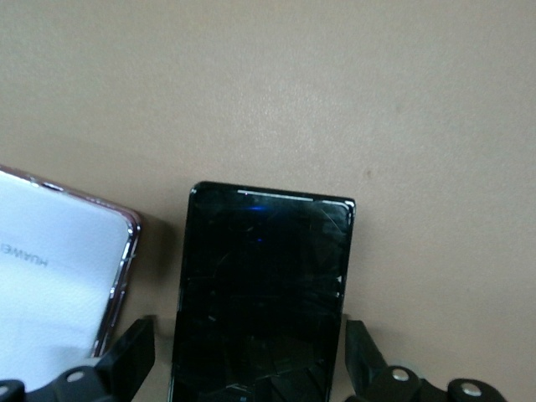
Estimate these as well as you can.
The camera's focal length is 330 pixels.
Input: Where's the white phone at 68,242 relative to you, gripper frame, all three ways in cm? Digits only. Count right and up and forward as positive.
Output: -7.1, 5.0, -3.1
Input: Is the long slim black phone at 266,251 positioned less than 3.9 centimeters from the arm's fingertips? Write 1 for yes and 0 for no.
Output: 0
